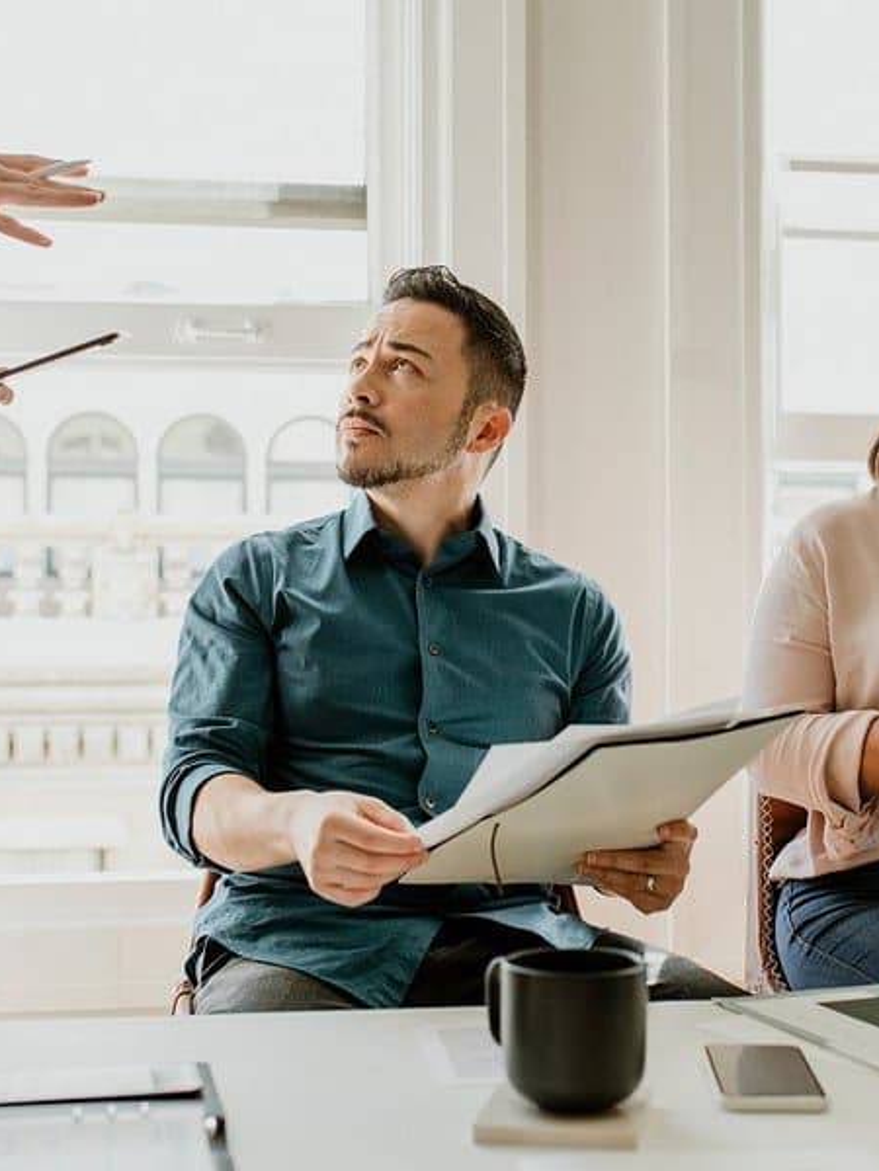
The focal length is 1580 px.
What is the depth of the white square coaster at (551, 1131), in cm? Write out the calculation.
Opposite edges: (477, 1113), (643, 1118)
Real size ≈ 10.5 cm
Size in the image = √((643 − 477)² + (1118 − 1113)²) = 166 px
Distance = focal length × real size / size in the image = 1580 × 10.5 / 166 = 99.9 cm
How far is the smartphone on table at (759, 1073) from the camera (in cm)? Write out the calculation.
Opposite edges: (713, 1078), (817, 1078)
Real size ≈ 7.3 cm
Size in the image = 817 − 713 = 104 px
Distance = focal length × real size / size in the image = 1580 × 7.3 / 104 = 110.9 cm
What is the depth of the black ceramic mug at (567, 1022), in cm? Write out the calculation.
Opposite edges: (567, 949), (567, 1117)
Real size ≈ 10.9 cm
Size in the image = 1117 − 949 = 168 px
Distance = focal length × real size / size in the image = 1580 × 10.9 / 168 = 102.5 cm
